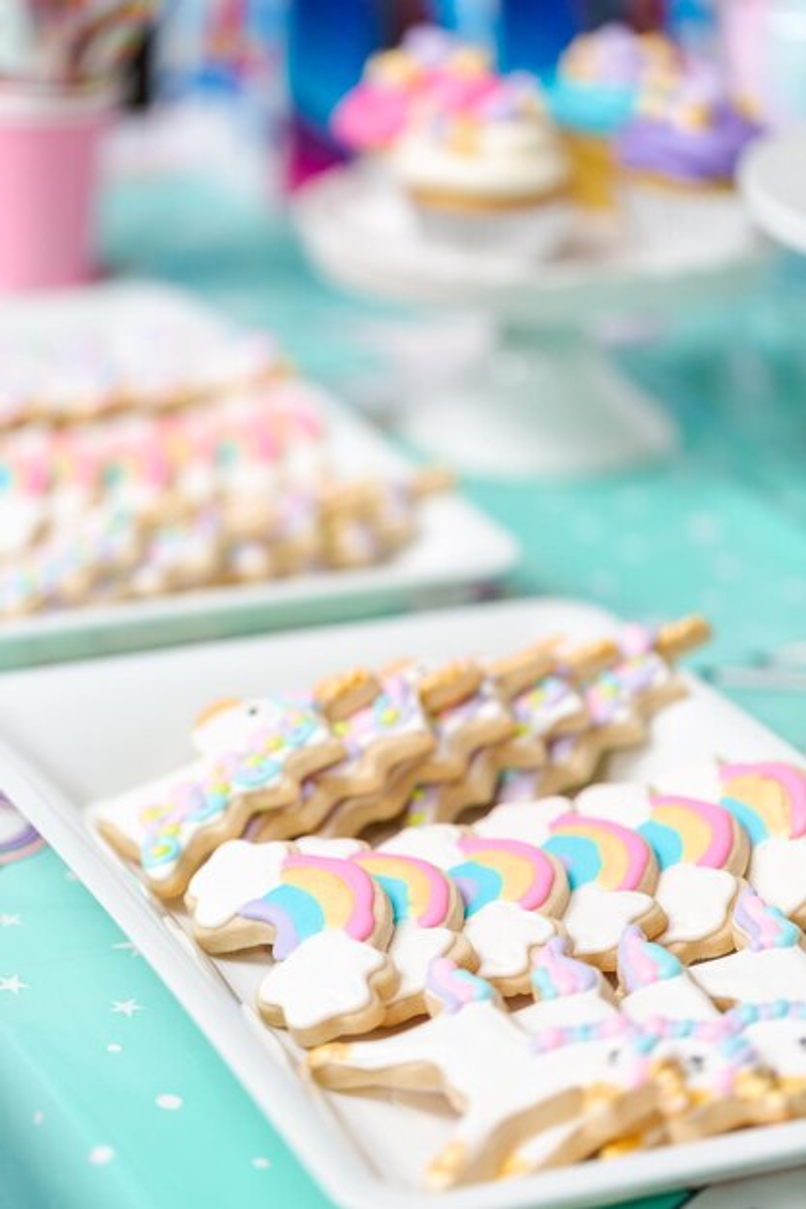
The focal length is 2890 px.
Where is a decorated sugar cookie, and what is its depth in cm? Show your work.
Pixel: (484, 1074)
Opposite edges: (310, 1055), (634, 1082)
Apparent span = sqrt((634 - 310)**2 + (1082 - 1055)**2) = 325 px
True span ~ 10.4 cm
Distance from the camera = focal length * true span / apparent span = 2890 * 10.4 / 325 = 92.5 cm
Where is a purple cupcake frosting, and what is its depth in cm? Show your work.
Pixel: (689, 136)
Opposite edges: (619, 153), (754, 122)
Apparent span = sqrt((754 - 619)**2 + (153 - 122)**2) = 139 px
True span ~ 7.2 cm
Distance from the camera = focal length * true span / apparent span = 2890 * 7.2 / 139 = 149.7 cm
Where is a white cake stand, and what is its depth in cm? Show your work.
Pixel: (532, 319)
Opposite edges: (308, 250), (667, 416)
Apparent span = sqrt((667 - 308)**2 + (416 - 250)**2) = 396 px
True span ~ 20.4 cm
Distance from the camera = focal length * true span / apparent span = 2890 * 20.4 / 396 = 148.9 cm
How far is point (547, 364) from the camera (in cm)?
150.0
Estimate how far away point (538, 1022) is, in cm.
94.4
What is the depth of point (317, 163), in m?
1.993
